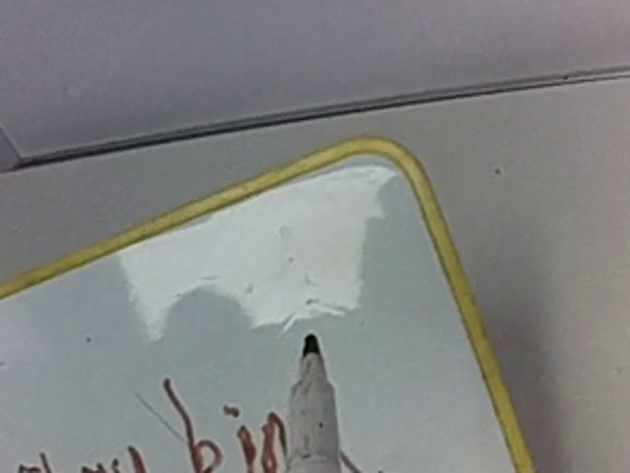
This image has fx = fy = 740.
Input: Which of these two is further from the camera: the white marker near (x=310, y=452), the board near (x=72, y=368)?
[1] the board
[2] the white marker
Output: 1
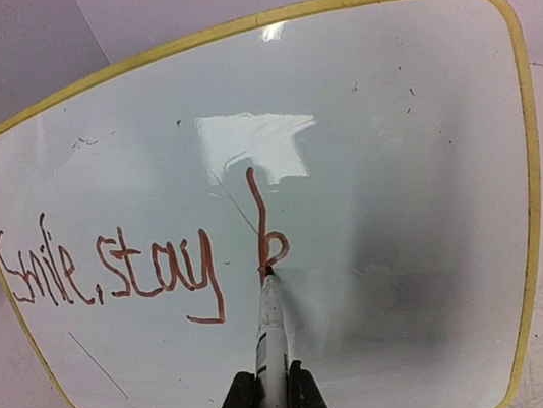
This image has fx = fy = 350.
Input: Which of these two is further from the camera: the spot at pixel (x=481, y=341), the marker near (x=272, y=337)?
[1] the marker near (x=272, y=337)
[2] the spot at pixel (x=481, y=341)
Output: 2
